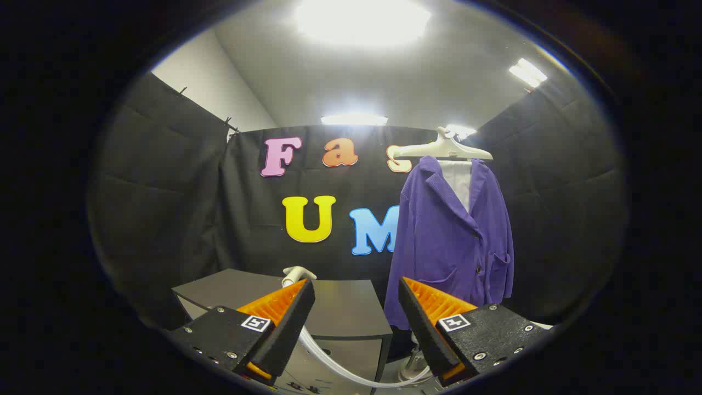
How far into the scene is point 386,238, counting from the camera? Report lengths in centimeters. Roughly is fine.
103 cm

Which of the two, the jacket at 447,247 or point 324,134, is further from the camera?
point 324,134

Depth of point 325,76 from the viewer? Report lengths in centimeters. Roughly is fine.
174 cm

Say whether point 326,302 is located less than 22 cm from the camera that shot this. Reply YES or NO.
NO

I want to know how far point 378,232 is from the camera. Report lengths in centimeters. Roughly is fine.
104 cm

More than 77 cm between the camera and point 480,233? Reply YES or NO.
NO

